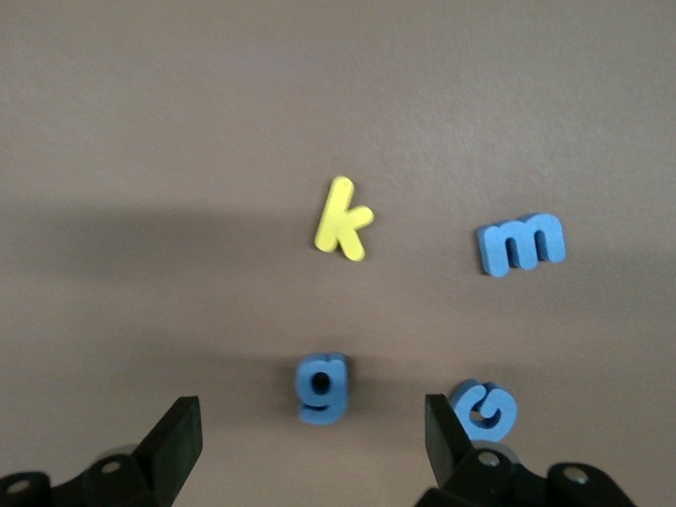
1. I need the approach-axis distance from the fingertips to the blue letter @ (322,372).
1.3 inches
